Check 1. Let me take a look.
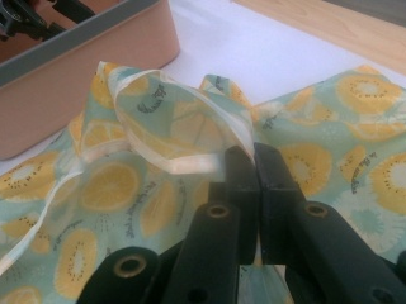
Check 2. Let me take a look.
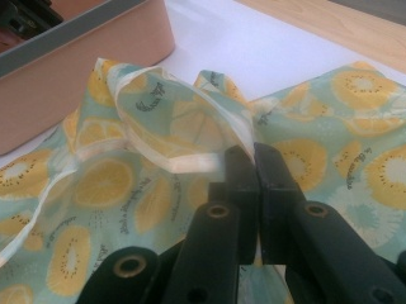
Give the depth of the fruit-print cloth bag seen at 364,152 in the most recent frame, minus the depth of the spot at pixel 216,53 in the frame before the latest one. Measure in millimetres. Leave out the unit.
-151
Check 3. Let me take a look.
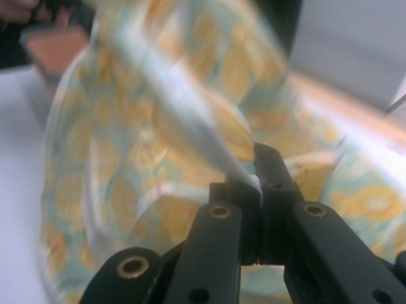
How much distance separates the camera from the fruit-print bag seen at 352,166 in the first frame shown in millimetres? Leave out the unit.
182
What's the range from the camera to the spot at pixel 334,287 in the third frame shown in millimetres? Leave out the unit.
49
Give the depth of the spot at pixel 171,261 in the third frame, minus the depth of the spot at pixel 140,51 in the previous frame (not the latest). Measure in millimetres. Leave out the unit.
-246
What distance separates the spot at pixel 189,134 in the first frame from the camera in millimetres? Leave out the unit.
126
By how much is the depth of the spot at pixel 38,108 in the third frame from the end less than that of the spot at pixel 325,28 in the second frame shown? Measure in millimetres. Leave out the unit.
48
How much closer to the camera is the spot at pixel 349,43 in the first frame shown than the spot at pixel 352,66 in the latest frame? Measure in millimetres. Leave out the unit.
1216
